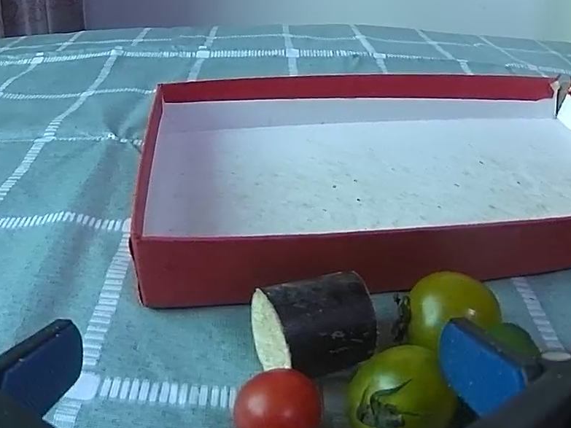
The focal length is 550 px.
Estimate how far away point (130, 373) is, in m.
0.182
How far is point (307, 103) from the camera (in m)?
0.376
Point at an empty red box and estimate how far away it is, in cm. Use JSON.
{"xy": [424, 249], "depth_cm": 21.1}
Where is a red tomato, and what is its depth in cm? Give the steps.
Location: (278, 411)
Opposite edges: (232, 412), (323, 412)
Apparent span = 323 - 232 = 91 px
Physical span ~ 2.6 cm
Depth = focal length * physical span / apparent span = 550 * 2.6 / 91 = 15.7 cm
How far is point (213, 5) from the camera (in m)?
1.262
